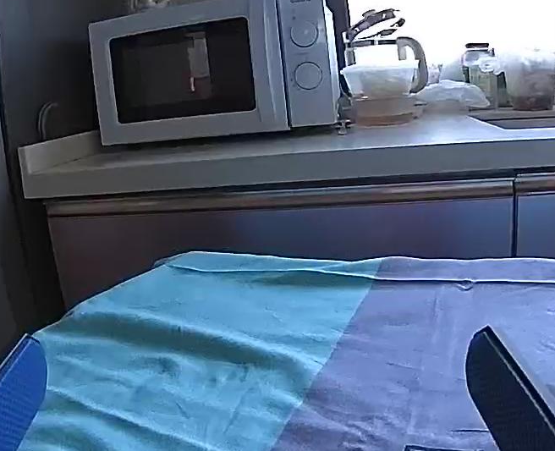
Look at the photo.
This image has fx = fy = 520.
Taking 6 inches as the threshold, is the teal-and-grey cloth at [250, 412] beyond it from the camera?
Yes
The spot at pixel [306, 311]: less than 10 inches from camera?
No
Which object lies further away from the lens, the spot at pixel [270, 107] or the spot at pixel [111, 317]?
The spot at pixel [270, 107]
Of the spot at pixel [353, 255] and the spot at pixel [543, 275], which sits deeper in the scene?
The spot at pixel [353, 255]
